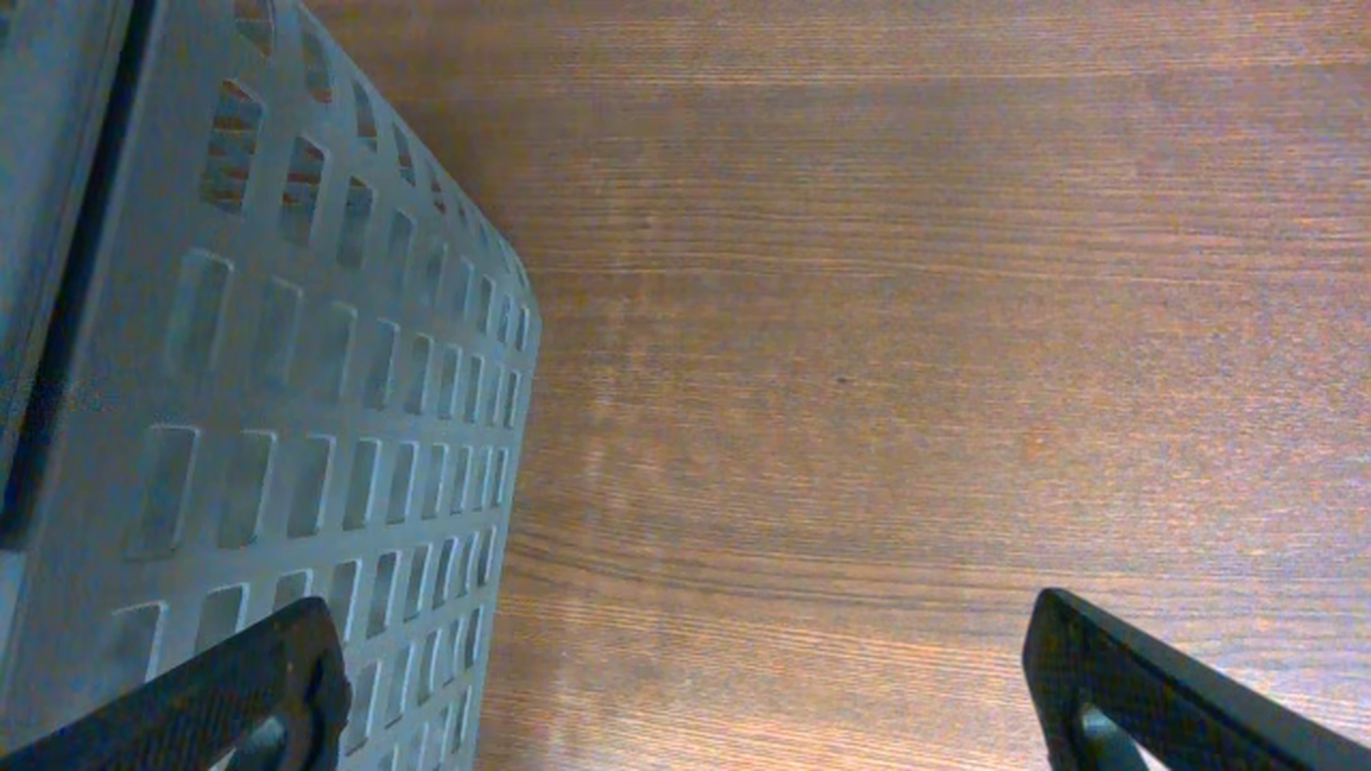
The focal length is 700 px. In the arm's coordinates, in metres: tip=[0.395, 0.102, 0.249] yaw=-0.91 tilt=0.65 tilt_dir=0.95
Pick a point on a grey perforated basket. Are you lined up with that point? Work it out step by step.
Grey perforated basket: at (283, 425)
Going straight down, the gripper lands at: (797, 537)
Error right in the picture ≈ -0.114 m
Error up in the picture ≈ 0.036 m
Picture right, in the arm's axes = (cos(yaw), sin(yaw)) = (cos(-0.91), sin(-0.91)) = (0.614, -0.790)
Picture up, in the arm's axes = (-sin(yaw), cos(yaw)) = (0.790, 0.614)
Move = error right × picture right + error up × picture up = -0.114 × (0.614, -0.790) + 0.036 × (0.790, 0.614) = (-0.042, 0.112) m
New position = tip + move = (0.395, 0.102) + (-0.042, 0.112) = (0.353, 0.214) m
Length of the move = √((-0.042)² + 0.112²) = 0.120 m
Lined up (within 0.02 m)? 0.120 ≥ 0.02, so no
